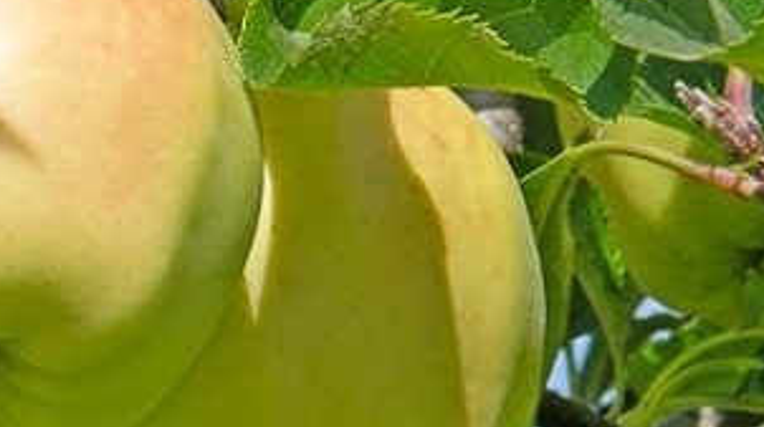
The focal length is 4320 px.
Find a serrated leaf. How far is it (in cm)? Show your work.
Pixel: (383, 51)
Edges: (241, 41), (567, 92)
Size in the image = √((567 - 241)² + (92 - 41)²) = 330 px
Physical size ≈ 4.5 cm
Distance from the camera = focal length · physical size / size in the image = 4320 · 4.5 / 330 = 58.9 cm
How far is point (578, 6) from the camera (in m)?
0.605
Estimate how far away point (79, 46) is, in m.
0.575
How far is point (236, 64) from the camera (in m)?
0.597
